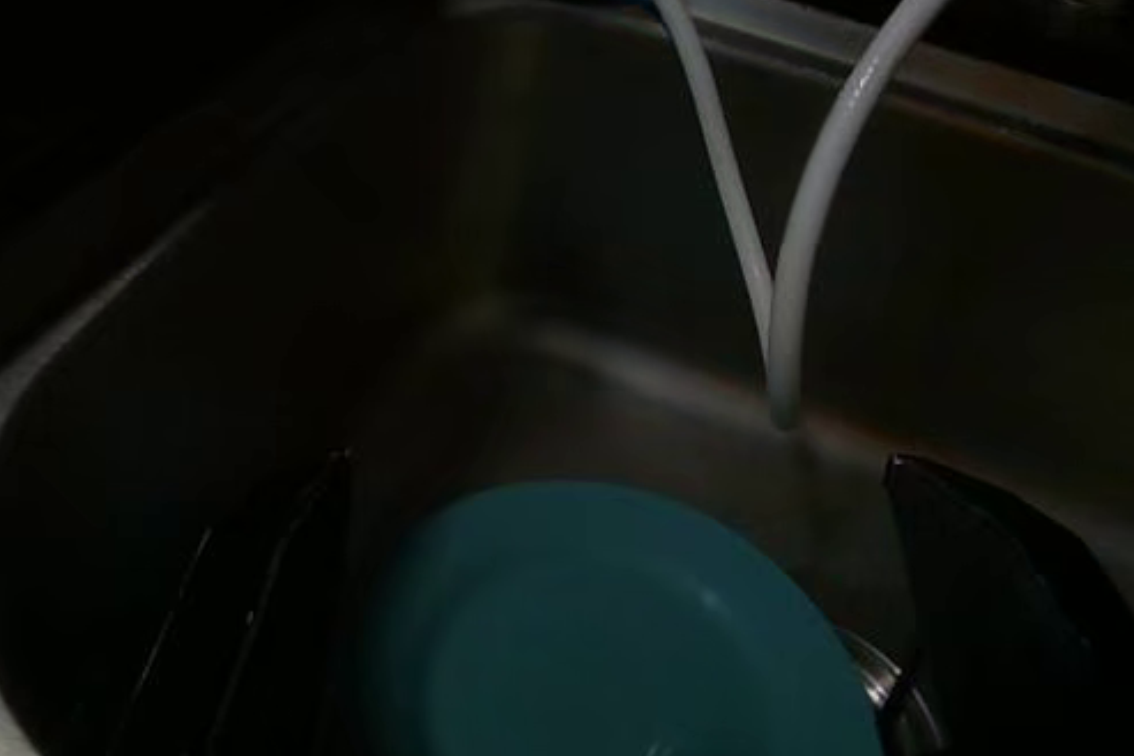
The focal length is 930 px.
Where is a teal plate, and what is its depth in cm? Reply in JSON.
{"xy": [610, 711], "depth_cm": 38.5}
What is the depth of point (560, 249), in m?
0.454
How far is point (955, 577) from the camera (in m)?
0.092
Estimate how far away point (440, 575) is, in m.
0.406
